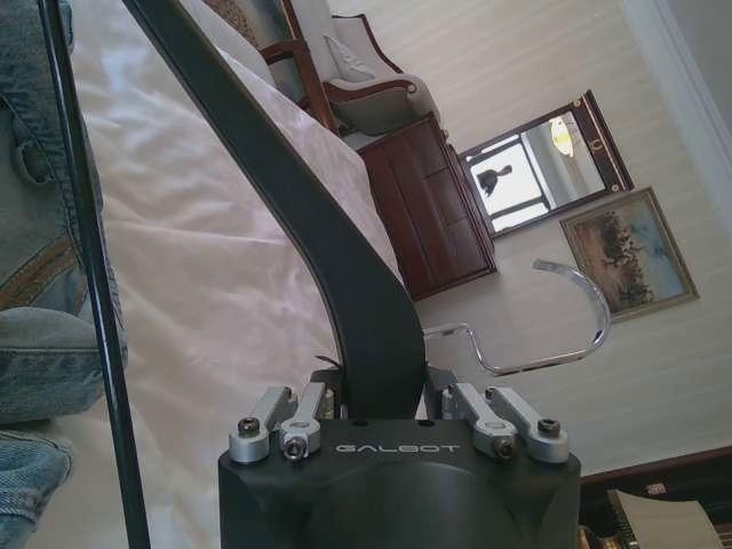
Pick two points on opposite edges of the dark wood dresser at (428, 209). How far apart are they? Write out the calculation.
True size ≈ 113.0 cm
Opposite edges: (398, 130), (457, 284)
Size in pixels = √((457 - 398)² + (284 - 130)²) = 165 px
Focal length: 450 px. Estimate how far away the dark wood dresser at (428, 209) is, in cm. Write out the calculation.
Distance from the camera = focal length × true size / size in pixels = 450 × 113.0 / 165 = 308.2 cm
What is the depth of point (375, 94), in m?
2.87
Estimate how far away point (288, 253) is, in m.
0.83
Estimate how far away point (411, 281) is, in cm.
302.2
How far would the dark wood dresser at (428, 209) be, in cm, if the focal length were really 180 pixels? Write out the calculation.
Distance from the camera = focal length × true size / size in pixels = 180 × 113.0 / 165 = 123.3 cm
